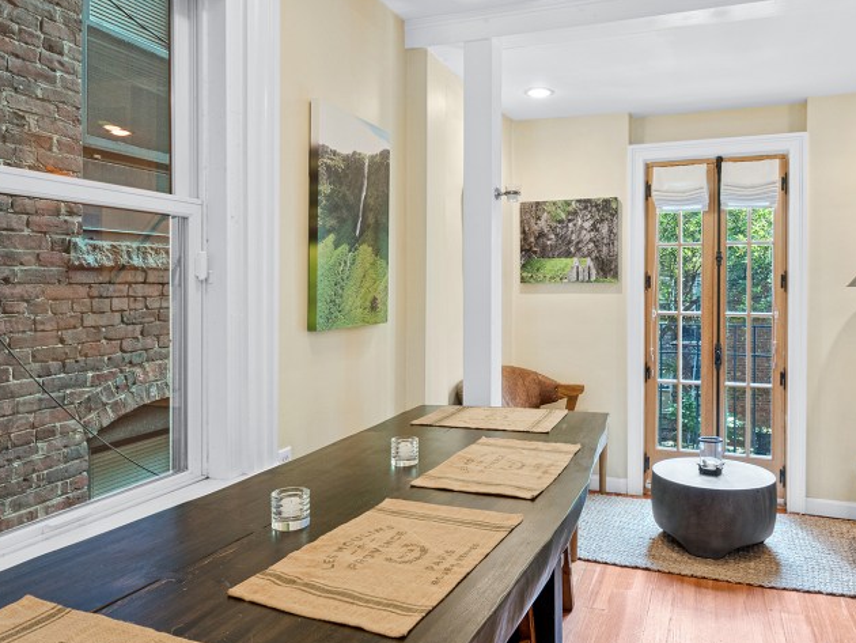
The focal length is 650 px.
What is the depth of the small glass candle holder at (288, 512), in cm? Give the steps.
Opposite edges: (290, 486), (290, 531)
Physical size ≈ 8.3 cm
Size in pixels = 531 - 486 = 45 px
Depth = focal length × physical size / size in pixels = 650 × 8.3 / 45 = 119.9 cm
